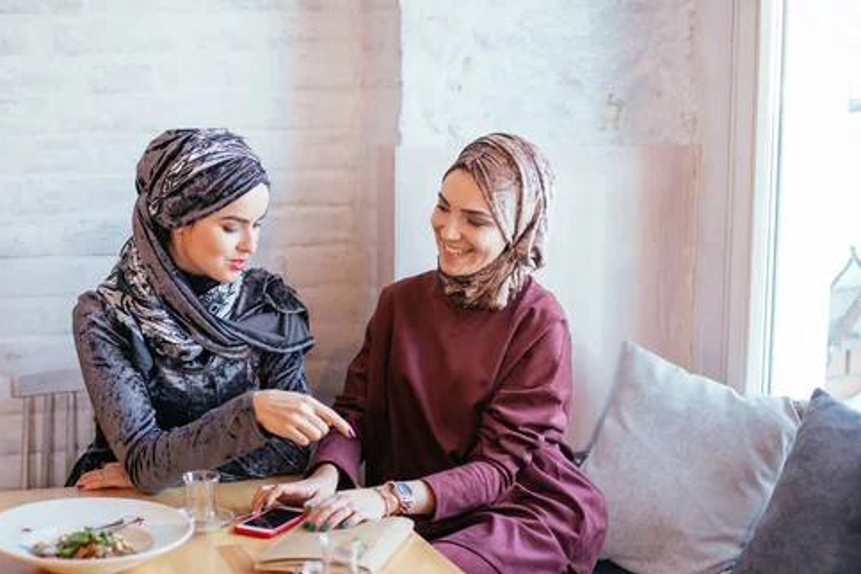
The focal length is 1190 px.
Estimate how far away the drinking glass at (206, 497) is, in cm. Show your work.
Edge pixels: (192, 471), (215, 531)
True size across the view ≈ 10.5 cm
Apparent size = √((215 - 192)² + (531 - 471)²) = 64 px
Distance = focal length · true size / apparent size = 1190 · 10.5 / 64 = 195.2 cm
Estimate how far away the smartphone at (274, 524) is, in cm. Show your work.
Edge pixels: (236, 534), (304, 510)
True size across the view ≈ 11.6 cm
Apparent size = √((304 - 236)² + (534 - 510)²) = 72 px
Distance = focal length · true size / apparent size = 1190 · 11.6 / 72 = 191.7 cm
